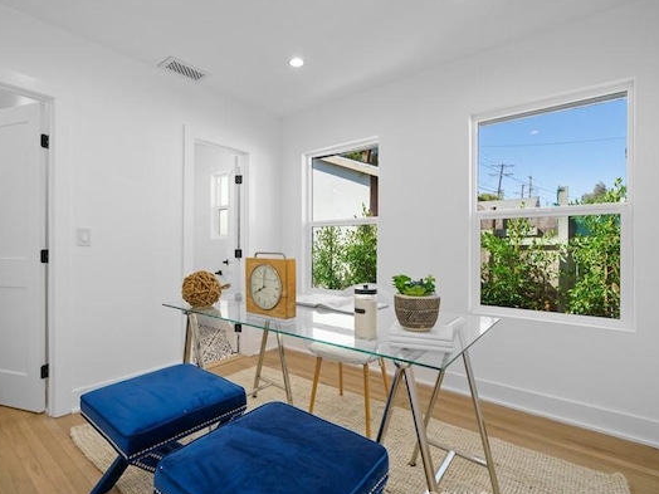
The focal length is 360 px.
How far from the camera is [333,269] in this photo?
3861 millimetres

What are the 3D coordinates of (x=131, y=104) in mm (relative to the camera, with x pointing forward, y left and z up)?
(2710, 1588, 1135)

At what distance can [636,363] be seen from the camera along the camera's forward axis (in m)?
2.31

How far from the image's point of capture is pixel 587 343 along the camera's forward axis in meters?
2.45

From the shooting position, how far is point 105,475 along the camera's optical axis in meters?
1.59

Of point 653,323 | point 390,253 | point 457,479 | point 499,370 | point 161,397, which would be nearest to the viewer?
point 161,397

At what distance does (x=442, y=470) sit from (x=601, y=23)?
2796 millimetres

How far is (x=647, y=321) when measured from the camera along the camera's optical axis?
89.9 inches

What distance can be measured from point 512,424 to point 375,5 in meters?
2.82

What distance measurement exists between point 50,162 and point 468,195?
304cm

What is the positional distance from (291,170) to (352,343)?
3.13 m

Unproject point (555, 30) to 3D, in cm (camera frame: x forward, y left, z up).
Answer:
(252, -152, 147)

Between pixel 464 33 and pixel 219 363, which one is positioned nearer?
pixel 464 33

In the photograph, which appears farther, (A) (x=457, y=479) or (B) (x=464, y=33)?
(B) (x=464, y=33)

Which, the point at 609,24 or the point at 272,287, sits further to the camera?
the point at 609,24

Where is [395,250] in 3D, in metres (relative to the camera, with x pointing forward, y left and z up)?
(3.23, -0.57, -0.03)

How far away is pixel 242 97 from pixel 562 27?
2648 millimetres

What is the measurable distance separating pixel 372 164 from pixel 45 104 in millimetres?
2670

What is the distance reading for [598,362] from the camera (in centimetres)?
242

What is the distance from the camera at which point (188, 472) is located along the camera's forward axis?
1011 mm

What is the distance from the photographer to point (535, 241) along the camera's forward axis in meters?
2.74

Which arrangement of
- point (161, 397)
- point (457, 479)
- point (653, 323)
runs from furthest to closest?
point (653, 323), point (457, 479), point (161, 397)

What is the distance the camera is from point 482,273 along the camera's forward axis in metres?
2.93
